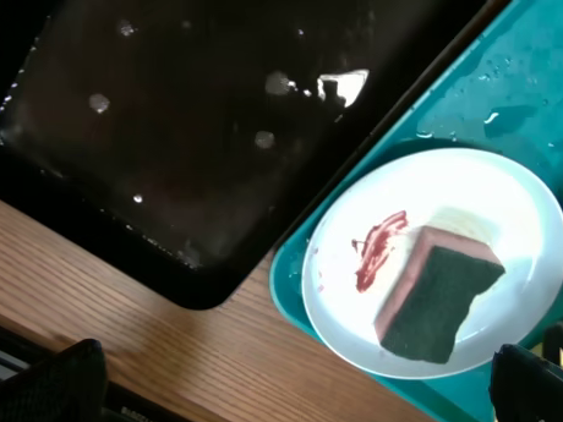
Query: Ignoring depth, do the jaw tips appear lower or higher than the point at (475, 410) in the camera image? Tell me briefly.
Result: The jaw tips are higher in the camera image.
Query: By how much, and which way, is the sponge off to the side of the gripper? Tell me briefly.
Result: 104 mm right.
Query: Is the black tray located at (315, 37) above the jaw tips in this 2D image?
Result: Yes.
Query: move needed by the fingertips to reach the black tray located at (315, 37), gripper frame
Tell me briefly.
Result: Shift 10 mm right, 67 mm up and 187 mm forward.
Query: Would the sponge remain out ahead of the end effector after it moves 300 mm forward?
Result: no
